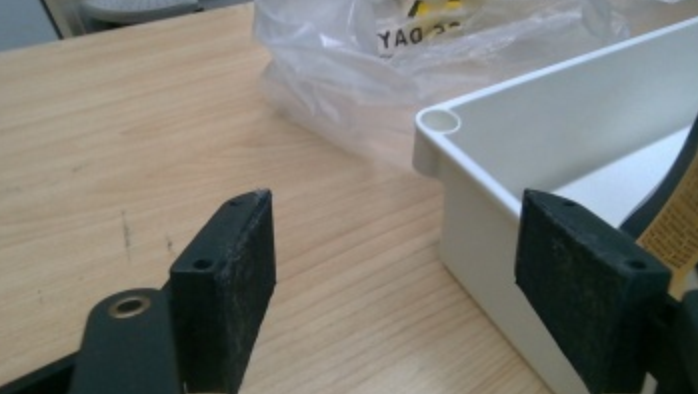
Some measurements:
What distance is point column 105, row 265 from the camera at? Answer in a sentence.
Seen from the camera, point column 105, row 265 lies at a depth of 0.225 m.
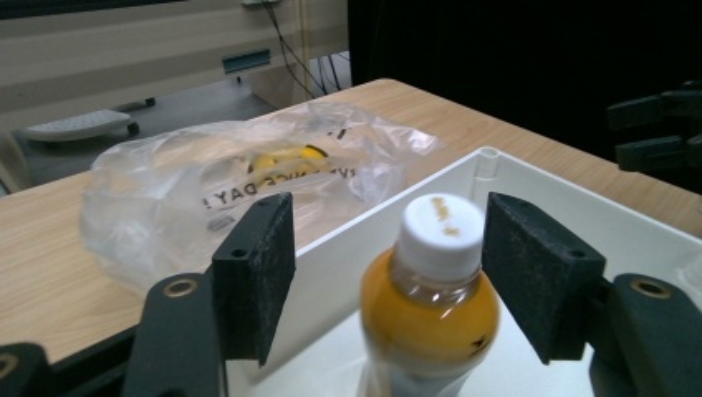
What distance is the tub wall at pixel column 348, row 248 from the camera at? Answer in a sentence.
Seen from the camera, the tub wall at pixel column 348, row 248 lies at a depth of 0.256 m.
